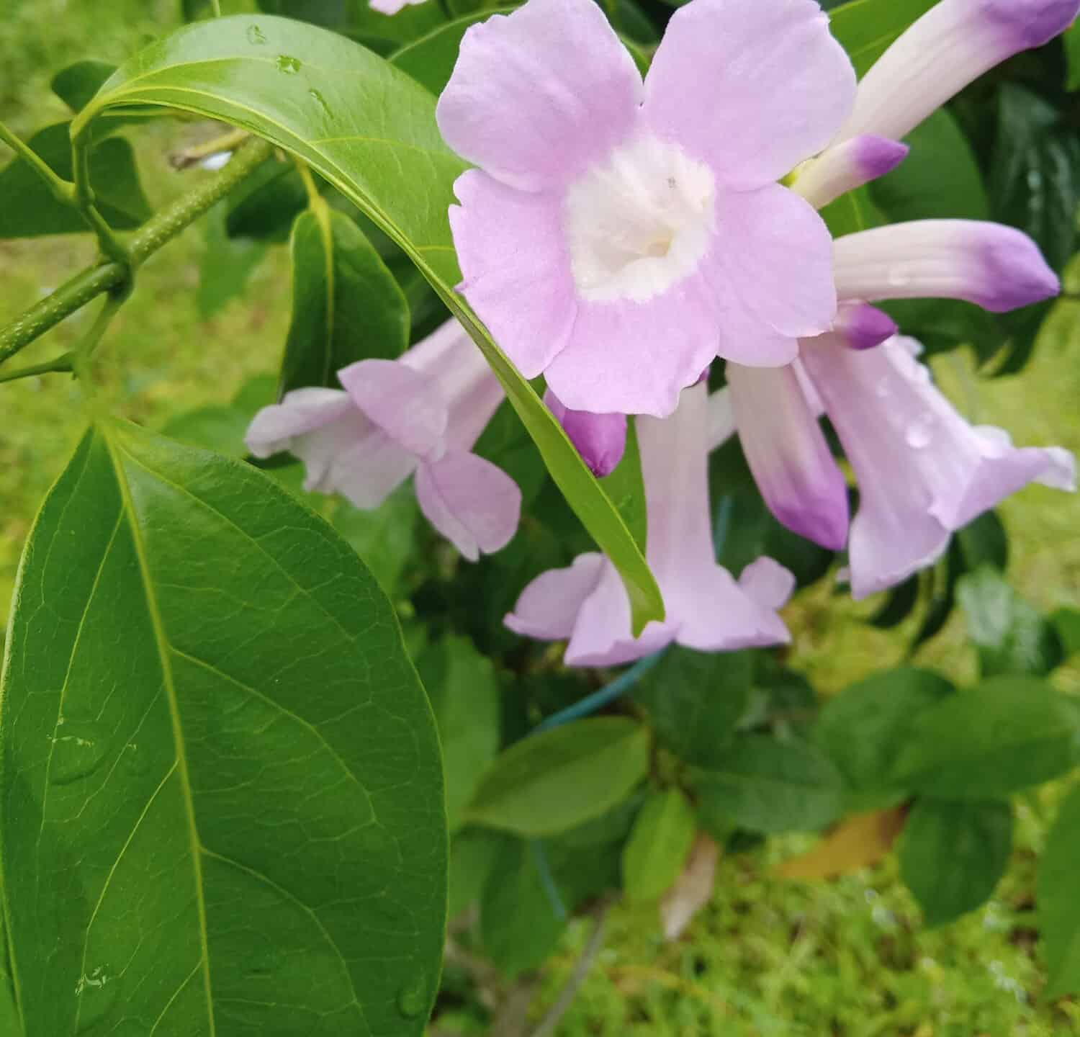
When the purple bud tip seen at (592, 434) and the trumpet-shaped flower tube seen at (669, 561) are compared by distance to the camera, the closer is the purple bud tip.
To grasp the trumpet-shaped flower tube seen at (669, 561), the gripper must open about two inches.
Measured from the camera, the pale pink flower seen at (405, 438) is nine inches away.
